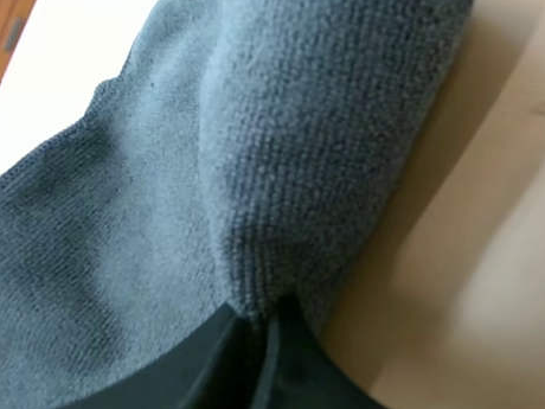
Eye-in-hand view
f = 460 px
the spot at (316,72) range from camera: 11 centimetres
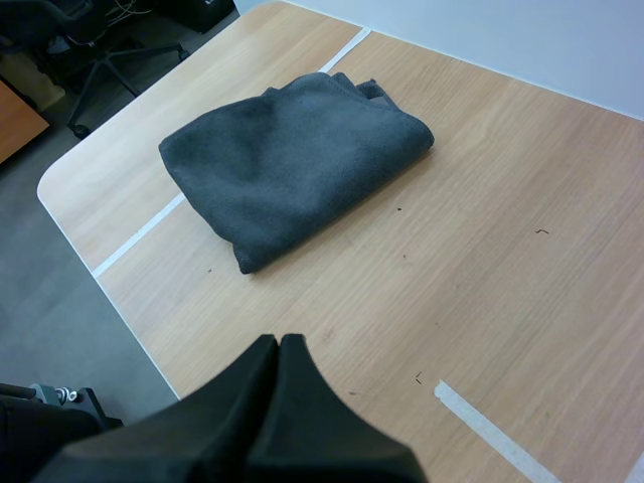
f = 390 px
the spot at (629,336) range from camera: 26 centimetres
